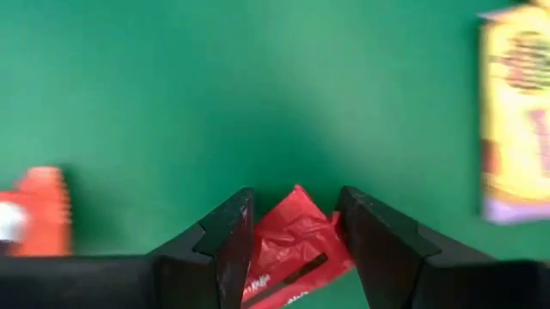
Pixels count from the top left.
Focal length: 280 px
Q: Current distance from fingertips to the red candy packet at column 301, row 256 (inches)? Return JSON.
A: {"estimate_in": 0.8}
